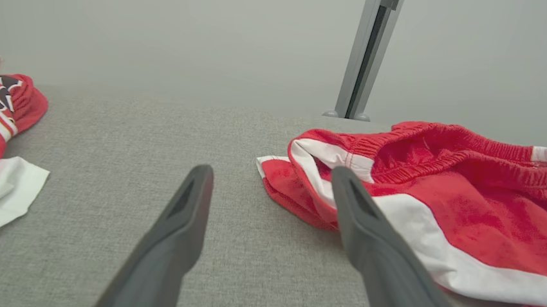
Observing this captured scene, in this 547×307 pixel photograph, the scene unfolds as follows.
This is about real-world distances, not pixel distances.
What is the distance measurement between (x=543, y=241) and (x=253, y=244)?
0.187m

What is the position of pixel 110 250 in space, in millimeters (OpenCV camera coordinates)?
(-98, 59, 190)

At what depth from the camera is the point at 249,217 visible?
8.88 inches

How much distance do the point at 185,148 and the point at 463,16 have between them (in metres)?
0.609

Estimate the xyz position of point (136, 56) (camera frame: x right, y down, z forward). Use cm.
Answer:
(-27.6, -19.6, 63.3)

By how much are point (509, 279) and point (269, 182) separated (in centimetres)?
16.5

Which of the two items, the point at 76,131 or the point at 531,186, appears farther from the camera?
the point at 76,131

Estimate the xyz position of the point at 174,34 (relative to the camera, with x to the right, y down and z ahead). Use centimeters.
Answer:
(-19.2, -23.1, 61.0)

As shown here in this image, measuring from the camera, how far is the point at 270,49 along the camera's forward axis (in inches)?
24.68

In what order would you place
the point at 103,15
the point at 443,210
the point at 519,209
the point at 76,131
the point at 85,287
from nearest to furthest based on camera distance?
the point at 85,287
the point at 443,210
the point at 519,209
the point at 76,131
the point at 103,15

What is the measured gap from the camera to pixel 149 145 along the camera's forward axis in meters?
0.287

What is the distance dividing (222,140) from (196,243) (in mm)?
232

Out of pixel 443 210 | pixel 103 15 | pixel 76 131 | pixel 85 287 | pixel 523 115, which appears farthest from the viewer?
pixel 523 115

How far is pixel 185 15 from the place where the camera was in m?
0.591

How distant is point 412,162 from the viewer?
9.53 inches

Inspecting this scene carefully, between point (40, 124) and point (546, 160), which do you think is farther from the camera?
point (40, 124)

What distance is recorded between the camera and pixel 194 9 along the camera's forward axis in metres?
0.585

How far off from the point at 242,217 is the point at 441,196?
0.134 metres

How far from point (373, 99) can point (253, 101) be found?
26.9 centimetres

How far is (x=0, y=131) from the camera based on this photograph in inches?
9.39

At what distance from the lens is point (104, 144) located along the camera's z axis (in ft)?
0.921

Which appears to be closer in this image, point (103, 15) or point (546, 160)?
point (546, 160)

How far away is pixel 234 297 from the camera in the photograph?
17.5cm
